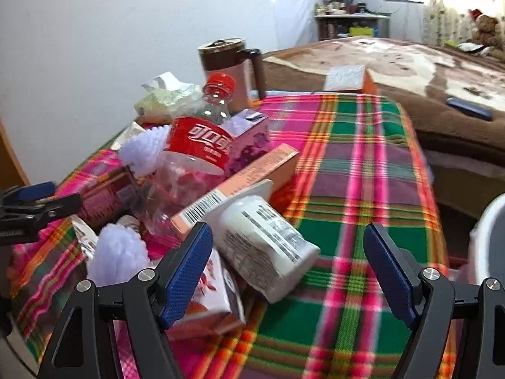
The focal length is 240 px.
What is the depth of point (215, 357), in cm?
11.0
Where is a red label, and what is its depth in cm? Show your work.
Position in the image: (197, 137)
Opposite edges: (195, 157), (207, 121)
Size in the image = √((207 − 195)² + (157 − 121)²) = 38 px
Real size ≈ 2.9 cm
Depth = focal length × real size / size in the image = 240 × 2.9 / 38 = 18.3 cm
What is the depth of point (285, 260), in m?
0.122
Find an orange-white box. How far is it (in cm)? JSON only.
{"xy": [276, 165], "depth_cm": 17.4}
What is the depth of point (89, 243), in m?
0.140
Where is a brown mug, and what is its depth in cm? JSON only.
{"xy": [227, 55], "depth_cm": 35.6}
